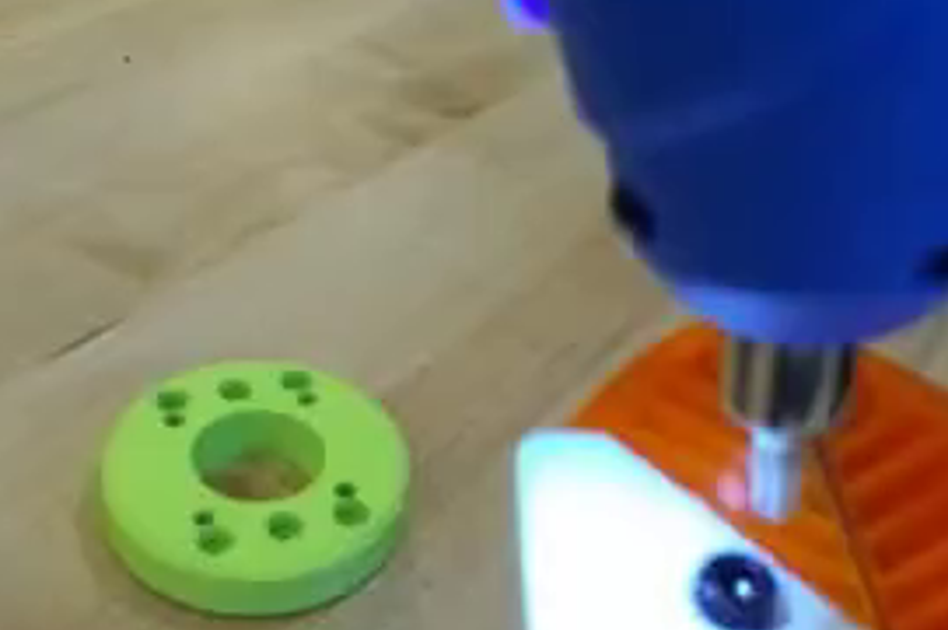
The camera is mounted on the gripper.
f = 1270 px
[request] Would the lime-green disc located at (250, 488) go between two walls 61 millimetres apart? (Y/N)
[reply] N.
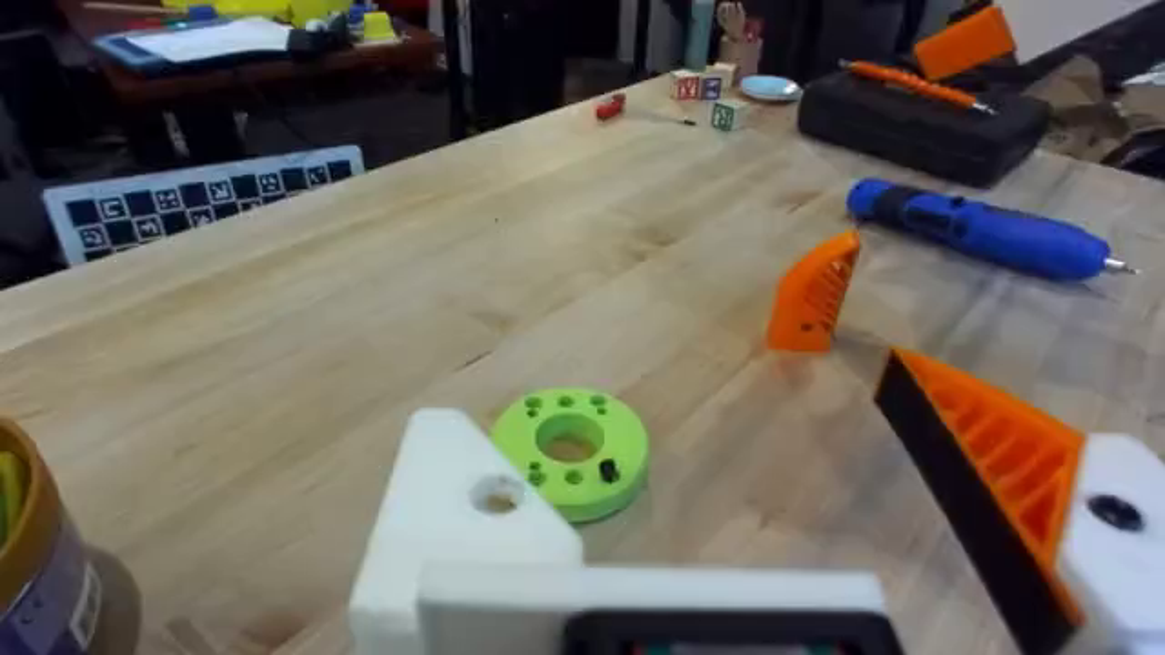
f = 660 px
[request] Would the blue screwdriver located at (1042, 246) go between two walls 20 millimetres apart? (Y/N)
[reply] N.
